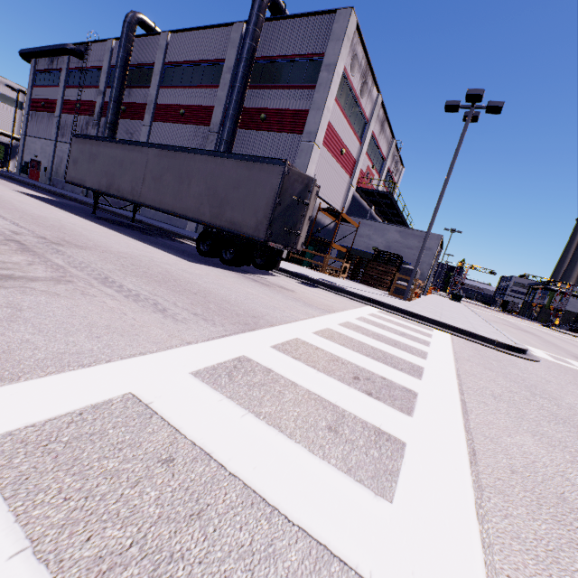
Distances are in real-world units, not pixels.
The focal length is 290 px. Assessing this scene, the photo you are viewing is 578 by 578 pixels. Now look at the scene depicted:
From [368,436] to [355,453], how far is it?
0.33 metres

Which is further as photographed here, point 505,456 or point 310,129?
point 310,129

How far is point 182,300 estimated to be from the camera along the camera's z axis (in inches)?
191

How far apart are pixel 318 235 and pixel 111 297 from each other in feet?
64.6

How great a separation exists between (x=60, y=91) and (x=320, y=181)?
32.6 m

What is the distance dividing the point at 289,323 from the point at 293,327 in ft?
0.57

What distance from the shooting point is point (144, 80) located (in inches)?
1005

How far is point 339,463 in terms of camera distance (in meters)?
2.05

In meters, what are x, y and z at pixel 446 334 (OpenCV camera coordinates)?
(5.21, 1.51, 9.56)

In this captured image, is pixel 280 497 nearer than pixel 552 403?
Yes

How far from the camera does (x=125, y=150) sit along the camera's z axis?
14.1 meters

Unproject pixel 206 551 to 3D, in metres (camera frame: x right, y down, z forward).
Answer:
(-0.36, 1.15, 1.27)

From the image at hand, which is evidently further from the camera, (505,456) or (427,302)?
(427,302)

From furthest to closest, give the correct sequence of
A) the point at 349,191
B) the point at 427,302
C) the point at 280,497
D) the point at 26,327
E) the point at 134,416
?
the point at 349,191 → the point at 427,302 → the point at 26,327 → the point at 134,416 → the point at 280,497

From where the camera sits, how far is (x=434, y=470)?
2.29 meters

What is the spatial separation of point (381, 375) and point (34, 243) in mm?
6929

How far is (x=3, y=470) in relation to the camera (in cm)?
136

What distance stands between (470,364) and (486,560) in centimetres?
545

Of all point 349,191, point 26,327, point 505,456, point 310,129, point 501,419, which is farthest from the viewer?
point 349,191

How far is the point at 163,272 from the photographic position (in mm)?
6555

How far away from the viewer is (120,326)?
3.21m

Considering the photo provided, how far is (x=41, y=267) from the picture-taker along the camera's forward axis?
441cm

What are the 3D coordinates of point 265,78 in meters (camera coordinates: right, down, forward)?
(-1.62, -14.27, 19.56)
